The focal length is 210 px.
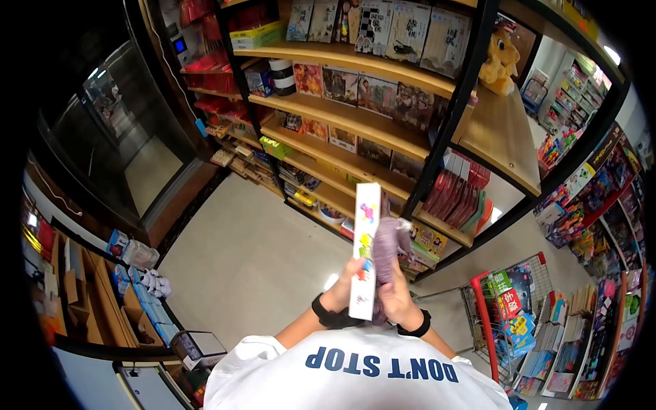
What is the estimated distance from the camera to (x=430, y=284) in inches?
55.53

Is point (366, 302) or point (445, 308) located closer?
point (366, 302)

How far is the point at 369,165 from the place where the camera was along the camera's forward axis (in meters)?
0.888

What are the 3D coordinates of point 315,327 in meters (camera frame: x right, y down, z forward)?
(-0.046, 0.196, 0.331)

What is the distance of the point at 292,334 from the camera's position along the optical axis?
33.5 centimetres

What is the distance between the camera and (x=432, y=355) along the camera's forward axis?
23.5cm

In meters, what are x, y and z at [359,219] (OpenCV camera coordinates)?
(0.027, 0.005, 0.307)

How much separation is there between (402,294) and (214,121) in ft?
5.640

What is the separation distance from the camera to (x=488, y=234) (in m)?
0.547

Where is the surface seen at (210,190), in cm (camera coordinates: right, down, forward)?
(-128.2, -25.0, 174.1)

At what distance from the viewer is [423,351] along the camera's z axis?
244mm

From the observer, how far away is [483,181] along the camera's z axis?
26.60 inches

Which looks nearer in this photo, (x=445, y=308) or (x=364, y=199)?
(x=364, y=199)

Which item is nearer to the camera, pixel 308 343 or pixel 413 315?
pixel 308 343

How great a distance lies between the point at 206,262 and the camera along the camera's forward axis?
4.409 feet

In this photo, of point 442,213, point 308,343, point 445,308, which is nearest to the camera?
point 308,343

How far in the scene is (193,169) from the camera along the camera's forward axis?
6.115 feet

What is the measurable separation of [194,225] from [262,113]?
3.880 feet

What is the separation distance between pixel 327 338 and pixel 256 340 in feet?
0.537

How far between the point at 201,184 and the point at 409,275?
6.787ft

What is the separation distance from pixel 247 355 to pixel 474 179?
884 millimetres

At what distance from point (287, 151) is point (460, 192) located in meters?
0.912

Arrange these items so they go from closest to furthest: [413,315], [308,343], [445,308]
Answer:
[308,343], [413,315], [445,308]
